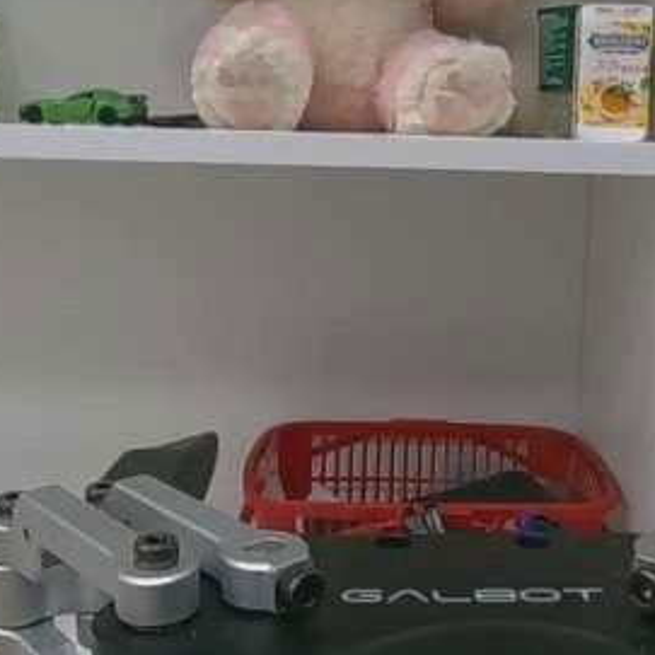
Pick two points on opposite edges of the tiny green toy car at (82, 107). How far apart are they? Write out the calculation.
True size ≈ 7.7 cm
Edges: (20, 107), (146, 107)
Size in pixels = 146 - 20 = 126 px
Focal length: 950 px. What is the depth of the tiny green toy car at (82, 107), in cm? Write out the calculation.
Distance = focal length * true size / size in pixels = 950 * 7.7 / 126 = 58.1 cm
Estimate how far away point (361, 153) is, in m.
0.506
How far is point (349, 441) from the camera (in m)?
0.764
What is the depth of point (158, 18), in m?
0.739
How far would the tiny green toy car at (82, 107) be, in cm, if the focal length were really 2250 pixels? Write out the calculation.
Distance = focal length * true size / size in pixels = 2250 * 7.7 / 126 = 137.5 cm
